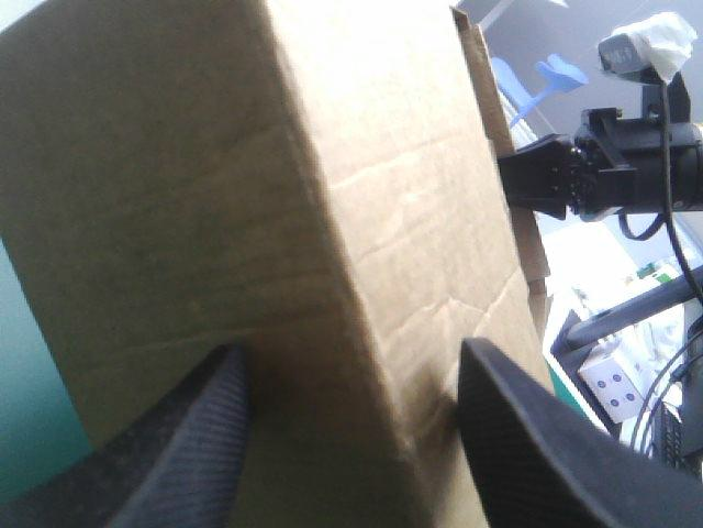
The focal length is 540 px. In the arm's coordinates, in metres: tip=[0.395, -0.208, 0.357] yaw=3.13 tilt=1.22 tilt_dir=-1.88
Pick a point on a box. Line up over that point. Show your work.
Box: at (331, 220)
Spot straight below the gripper: (354, 379)
Error right in the image: about -0.027 m
Error up in the image: about 0.012 m
Image right, in the arm's axes = (cos(yaw), sin(yaw)) = (cos(3.13), sin(3.13)) = (-1.000, 0.012)
Image up, in the arm's axes = (-sin(yaw), cos(yaw)) = (-0.012, -1.000)
Move = error right * image right + error up * image up = -0.027 * (-1.000, 0.012) + 0.012 * (-0.012, -1.000) = (0.027, -0.012) m
Target = tip + move = (0.395, -0.208) + (0.027, -0.012) = (0.422, -0.220) m
Length of the move = sqrt(0.027^2 + (-0.012)^2) = 0.030 m
Lined up to begin with (within 0.02 m)? 0.030 >= 0.02, so no
